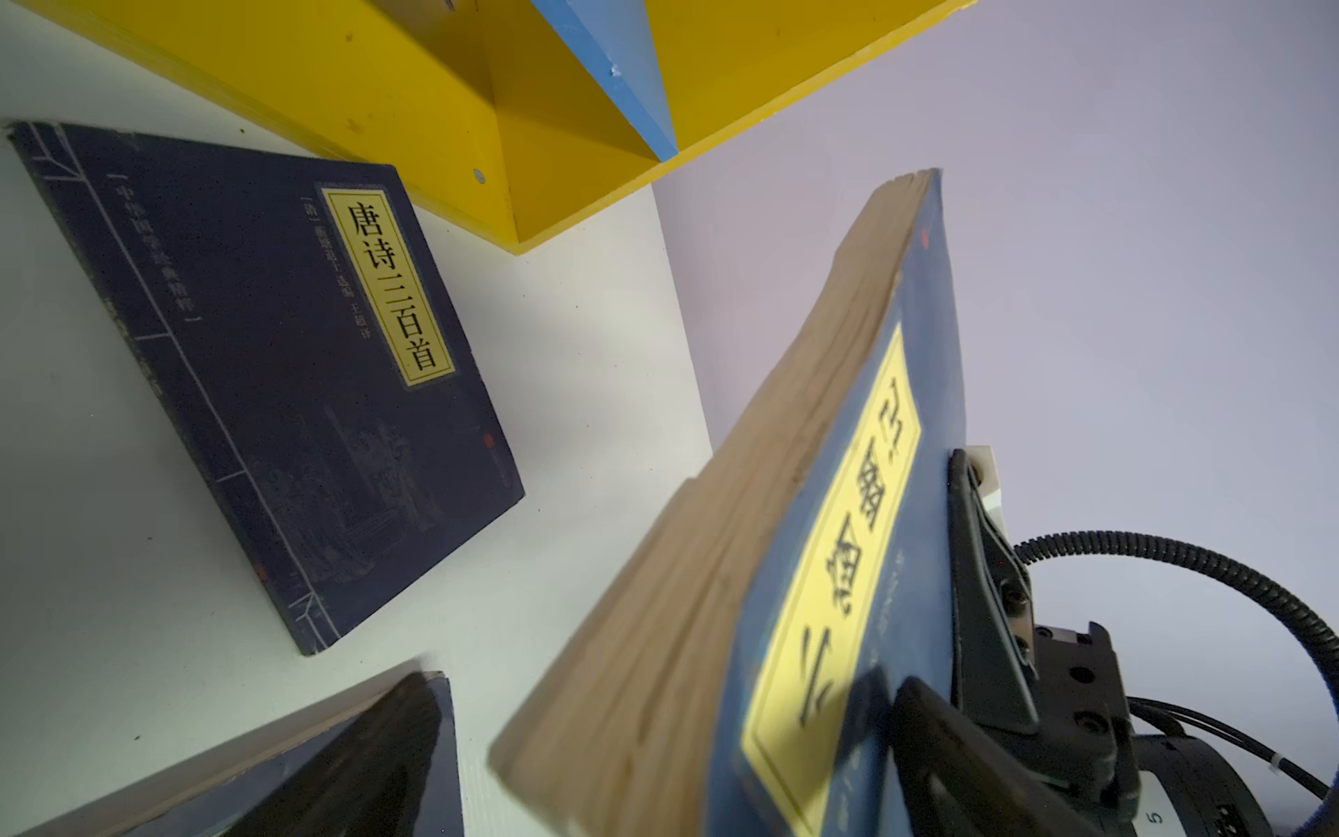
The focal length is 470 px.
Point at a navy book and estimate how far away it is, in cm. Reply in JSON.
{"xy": [258, 263], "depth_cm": 19.6}
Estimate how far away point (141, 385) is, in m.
0.16
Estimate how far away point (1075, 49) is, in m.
0.52
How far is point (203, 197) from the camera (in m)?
0.18
